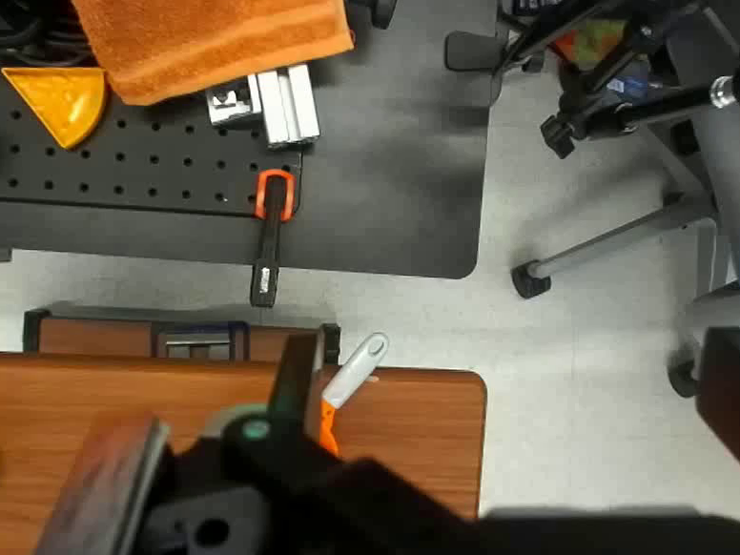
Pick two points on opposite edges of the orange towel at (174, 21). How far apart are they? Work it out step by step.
Real size ~ 17.5 cm
Opposite edges: (79, 21), (346, 21)
Size in the image = 346 - 79 = 267 px
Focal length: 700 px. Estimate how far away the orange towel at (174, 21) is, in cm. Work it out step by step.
Distance = focal length * real size / size in the image = 700 * 17.5 / 267 = 45.9 cm
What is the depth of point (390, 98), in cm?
57.4
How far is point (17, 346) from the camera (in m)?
1.26
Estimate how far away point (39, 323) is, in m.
1.19
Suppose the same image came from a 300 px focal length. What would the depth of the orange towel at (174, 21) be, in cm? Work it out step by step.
Distance = focal length * real size / size in the image = 300 * 17.5 / 267 = 19.7 cm
